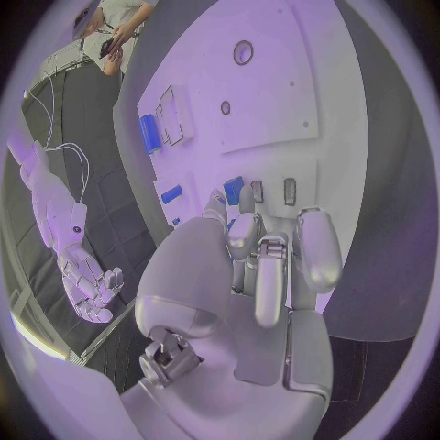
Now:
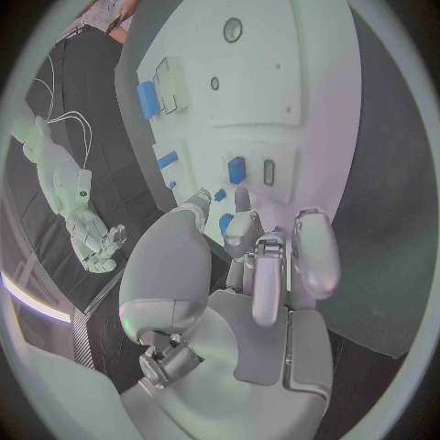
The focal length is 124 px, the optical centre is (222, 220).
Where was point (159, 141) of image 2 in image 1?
[161, 177]
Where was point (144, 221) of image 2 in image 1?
[143, 263]
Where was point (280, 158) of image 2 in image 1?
[301, 174]
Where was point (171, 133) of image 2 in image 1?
[175, 167]
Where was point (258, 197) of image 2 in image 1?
[279, 220]
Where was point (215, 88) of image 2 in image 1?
[226, 112]
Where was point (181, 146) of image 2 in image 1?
[186, 179]
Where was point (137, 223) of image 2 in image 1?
[134, 266]
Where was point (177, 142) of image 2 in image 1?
[182, 175]
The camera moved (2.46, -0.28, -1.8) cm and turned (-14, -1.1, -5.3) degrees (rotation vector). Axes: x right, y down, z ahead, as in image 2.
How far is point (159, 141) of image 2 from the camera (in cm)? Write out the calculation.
Same point in image 1: (161, 177)
Lens distortion: too large to triangulate
Estimated depth ≈ 26.6 cm
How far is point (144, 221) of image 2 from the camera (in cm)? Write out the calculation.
Same point in image 1: (143, 263)
Lens distortion: too large to triangulate
Estimated depth ≈ 125.1 cm
